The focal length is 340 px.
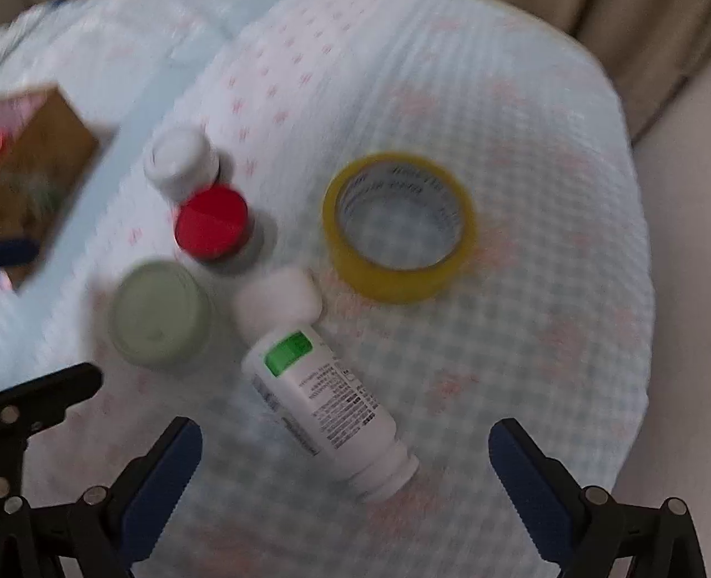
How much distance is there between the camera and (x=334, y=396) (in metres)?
0.17

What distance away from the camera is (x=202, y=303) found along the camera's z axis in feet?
0.64

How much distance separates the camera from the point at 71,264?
9.04 inches

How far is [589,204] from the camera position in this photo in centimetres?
27.8

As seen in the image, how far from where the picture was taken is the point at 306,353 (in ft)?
0.57

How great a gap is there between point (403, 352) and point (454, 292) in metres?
0.06

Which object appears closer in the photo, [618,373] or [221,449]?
[221,449]

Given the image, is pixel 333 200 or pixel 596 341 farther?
pixel 596 341

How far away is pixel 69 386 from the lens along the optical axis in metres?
0.10

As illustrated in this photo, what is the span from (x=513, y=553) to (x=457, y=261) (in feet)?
0.71

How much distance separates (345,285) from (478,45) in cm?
39.6

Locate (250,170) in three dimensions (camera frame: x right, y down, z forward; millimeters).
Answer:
(-87, -101, 264)

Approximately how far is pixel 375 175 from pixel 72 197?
29.4 cm

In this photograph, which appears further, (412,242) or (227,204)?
(412,242)

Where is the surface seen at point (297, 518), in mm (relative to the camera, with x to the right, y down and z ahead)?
(-36, 145, 179)

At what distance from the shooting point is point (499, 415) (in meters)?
0.21

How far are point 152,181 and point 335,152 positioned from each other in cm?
14.9

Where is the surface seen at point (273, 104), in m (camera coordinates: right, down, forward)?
(-0.078, -0.183, 0.292)

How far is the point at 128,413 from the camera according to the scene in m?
0.19

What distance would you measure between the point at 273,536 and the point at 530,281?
0.26 metres

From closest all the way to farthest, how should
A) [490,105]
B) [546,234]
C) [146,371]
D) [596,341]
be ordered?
[146,371] → [596,341] → [546,234] → [490,105]

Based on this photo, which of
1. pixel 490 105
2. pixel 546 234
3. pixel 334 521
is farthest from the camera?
pixel 490 105

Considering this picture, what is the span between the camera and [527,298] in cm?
23.8
